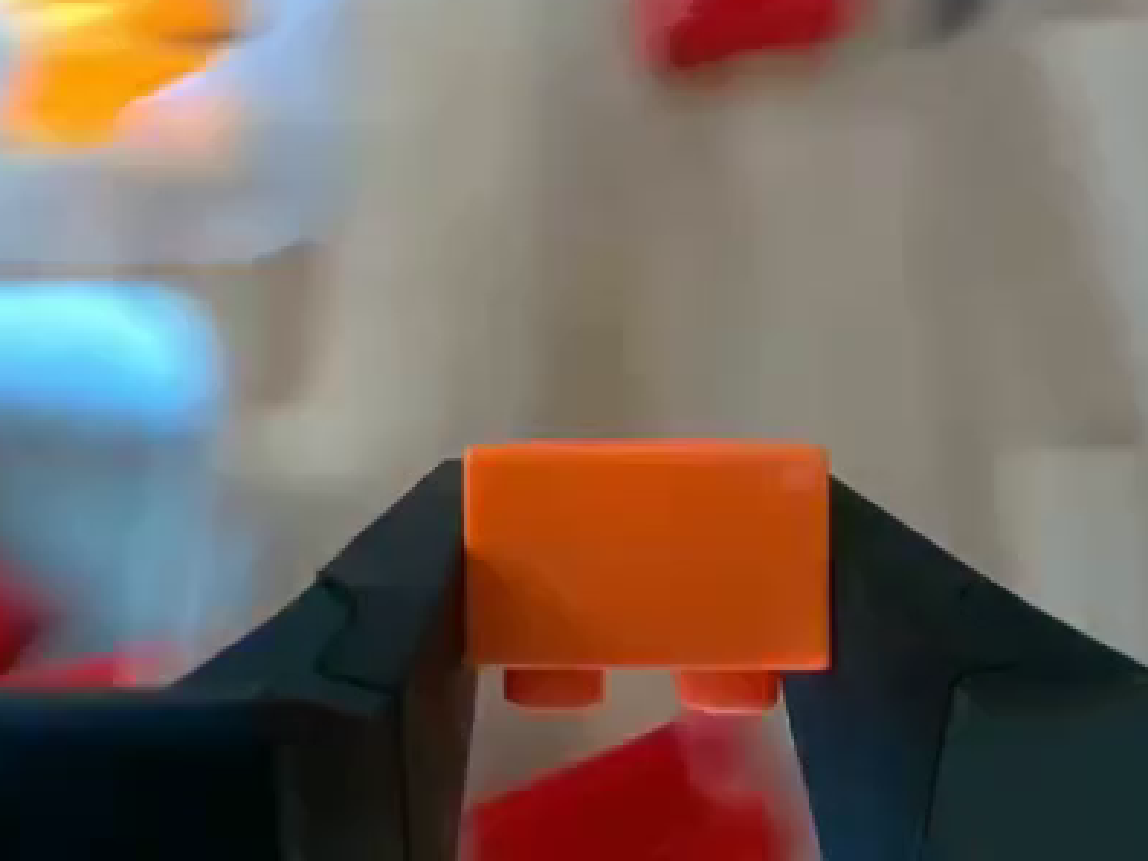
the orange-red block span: 0.031 meters
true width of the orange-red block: 0.019 meters
